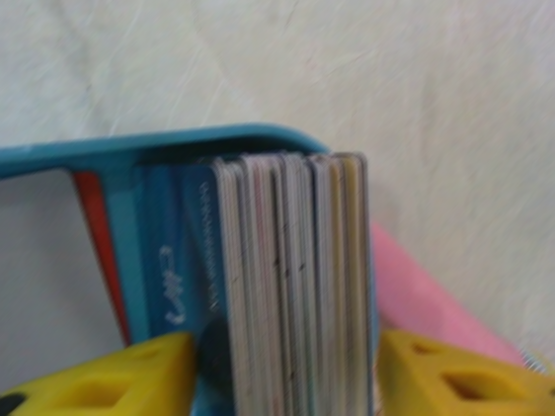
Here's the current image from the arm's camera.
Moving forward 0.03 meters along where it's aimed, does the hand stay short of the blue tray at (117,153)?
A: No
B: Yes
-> B
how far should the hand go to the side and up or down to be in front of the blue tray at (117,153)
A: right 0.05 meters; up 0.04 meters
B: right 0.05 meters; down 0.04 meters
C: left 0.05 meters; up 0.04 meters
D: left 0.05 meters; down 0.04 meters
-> C
